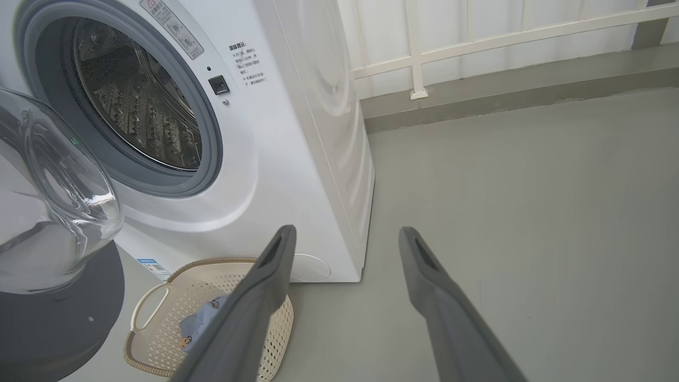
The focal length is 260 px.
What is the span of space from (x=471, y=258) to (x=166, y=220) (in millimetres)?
633

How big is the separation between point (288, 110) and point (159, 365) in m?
0.53

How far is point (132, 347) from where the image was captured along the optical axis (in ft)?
1.48

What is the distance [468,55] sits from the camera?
1039mm

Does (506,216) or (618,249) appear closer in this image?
(618,249)

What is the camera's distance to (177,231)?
53.1 centimetres

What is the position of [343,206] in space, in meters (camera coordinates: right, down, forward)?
(0.008, 0.027, 0.474)

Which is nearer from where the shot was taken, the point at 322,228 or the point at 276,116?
the point at 276,116

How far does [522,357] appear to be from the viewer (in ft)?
1.26

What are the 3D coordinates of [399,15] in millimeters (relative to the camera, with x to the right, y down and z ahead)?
(214, -629, 920)

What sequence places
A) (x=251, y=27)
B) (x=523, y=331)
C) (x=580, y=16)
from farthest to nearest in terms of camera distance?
(x=580, y=16), (x=523, y=331), (x=251, y=27)

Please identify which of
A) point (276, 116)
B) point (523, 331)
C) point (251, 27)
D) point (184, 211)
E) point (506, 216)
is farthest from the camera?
point (506, 216)

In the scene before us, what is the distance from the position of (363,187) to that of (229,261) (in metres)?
0.34

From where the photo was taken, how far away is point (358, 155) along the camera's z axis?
63.3 cm

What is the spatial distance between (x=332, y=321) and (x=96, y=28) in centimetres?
67.3

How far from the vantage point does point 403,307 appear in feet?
1.64

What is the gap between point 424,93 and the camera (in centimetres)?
103.8

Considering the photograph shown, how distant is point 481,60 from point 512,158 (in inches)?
21.12

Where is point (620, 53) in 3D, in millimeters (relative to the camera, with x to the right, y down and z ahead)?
(1041, -511, 907)

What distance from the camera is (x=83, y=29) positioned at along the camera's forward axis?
0.39 meters

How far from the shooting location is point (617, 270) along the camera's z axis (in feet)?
1.43

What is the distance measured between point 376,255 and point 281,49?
0.47 meters

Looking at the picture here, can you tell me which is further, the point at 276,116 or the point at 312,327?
the point at 312,327
